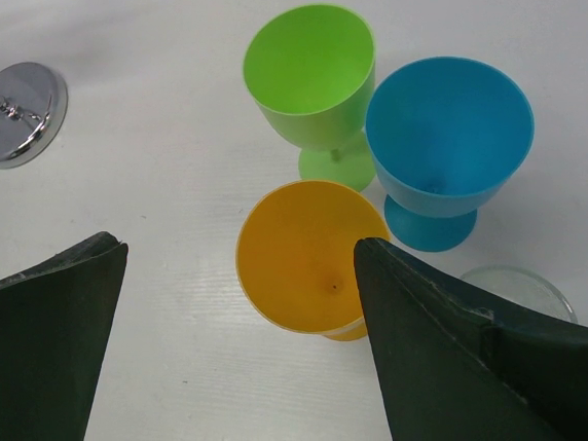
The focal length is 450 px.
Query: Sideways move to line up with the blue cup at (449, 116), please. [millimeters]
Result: Probably 135 millimeters to the right.
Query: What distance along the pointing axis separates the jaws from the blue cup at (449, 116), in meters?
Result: Something like 0.141 meters.
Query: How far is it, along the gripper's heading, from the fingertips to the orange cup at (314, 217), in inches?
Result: I'd say 3.4 inches.
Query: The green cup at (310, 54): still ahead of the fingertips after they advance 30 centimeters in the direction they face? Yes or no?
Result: No
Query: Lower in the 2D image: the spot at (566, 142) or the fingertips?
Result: The fingertips are lower in the 2D image.
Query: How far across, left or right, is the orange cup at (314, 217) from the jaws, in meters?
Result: My estimate is 0.046 meters to the right.
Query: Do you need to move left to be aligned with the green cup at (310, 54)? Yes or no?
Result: No
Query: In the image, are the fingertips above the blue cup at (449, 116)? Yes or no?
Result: No.
